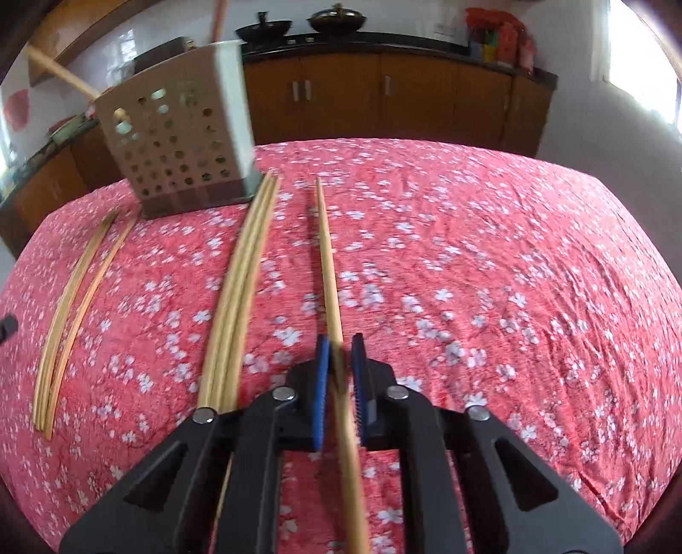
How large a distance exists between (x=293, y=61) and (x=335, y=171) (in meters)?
1.11

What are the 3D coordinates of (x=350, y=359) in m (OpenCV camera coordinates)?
(0.005, 0.041, 0.127)

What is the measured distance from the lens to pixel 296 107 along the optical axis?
1076 millimetres

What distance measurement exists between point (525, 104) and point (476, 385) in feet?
5.84

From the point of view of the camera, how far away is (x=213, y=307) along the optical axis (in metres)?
0.15

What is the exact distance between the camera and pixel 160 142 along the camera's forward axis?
159 millimetres

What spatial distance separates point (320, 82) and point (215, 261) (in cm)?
121.9

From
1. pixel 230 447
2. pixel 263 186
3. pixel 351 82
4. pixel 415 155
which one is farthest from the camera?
pixel 351 82

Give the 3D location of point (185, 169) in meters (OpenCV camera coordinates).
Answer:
(-0.134, -0.093, 0.185)

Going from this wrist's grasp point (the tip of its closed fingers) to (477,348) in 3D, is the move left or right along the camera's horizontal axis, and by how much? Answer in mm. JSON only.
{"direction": "right", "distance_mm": 74}

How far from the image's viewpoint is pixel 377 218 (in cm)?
20.0

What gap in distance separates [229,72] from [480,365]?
0.25 m

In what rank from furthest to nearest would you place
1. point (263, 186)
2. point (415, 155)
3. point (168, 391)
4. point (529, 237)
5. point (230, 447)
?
1. point (415, 155)
2. point (263, 186)
3. point (529, 237)
4. point (168, 391)
5. point (230, 447)

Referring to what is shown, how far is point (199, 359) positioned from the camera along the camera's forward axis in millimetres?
126

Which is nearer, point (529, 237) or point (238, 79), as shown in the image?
point (238, 79)

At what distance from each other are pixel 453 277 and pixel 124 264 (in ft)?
0.87

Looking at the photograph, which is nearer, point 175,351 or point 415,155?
point 175,351

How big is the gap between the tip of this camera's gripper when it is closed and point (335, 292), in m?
0.04

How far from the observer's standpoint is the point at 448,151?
295 millimetres

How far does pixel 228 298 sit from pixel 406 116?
4.552ft

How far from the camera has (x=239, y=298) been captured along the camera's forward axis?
0.15m

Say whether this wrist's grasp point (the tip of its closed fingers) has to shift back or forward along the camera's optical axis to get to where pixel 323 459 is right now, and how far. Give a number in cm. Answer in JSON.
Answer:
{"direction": "back", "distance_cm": 3.4}

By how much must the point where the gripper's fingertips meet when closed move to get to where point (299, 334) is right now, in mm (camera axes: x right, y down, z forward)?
(-23, -6, 8)

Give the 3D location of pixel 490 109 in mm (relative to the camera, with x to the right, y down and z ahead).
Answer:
(857, -960, 1098)

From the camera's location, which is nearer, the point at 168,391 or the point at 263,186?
the point at 168,391

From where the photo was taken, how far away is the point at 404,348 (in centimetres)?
13.0

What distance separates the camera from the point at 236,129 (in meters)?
0.17
